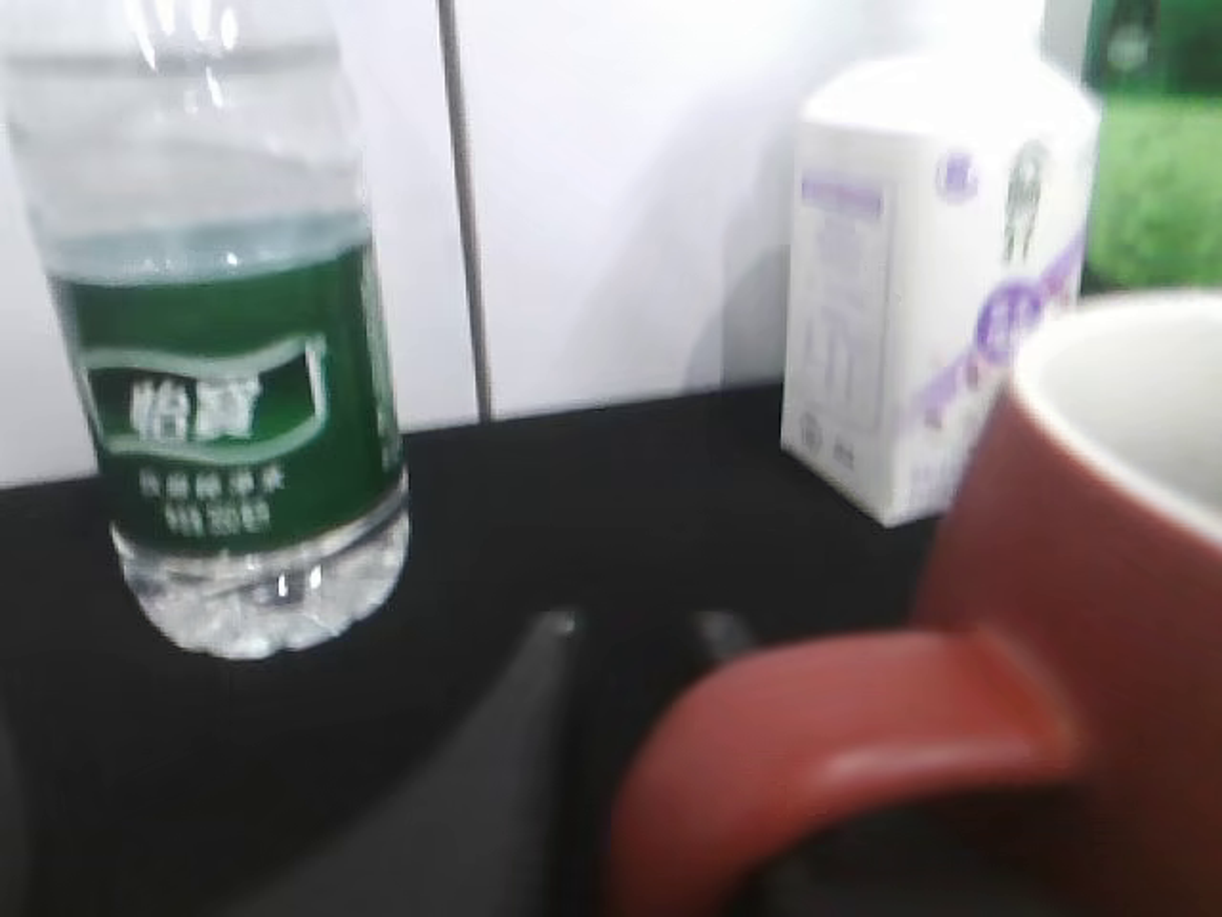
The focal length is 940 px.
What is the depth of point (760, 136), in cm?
27.6
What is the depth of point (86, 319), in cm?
16.3
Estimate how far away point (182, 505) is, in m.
0.173
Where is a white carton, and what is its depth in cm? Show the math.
Position in the image: (948, 163)
Opposite edges: (927, 515), (952, 53)
Size in the image = √((952 − 927)² + (515 − 53)²) = 463 px
Actual size ≈ 10.6 cm
Depth = focal length × actual size ÷ size in the image = 940 × 10.6 ÷ 463 = 21.5 cm
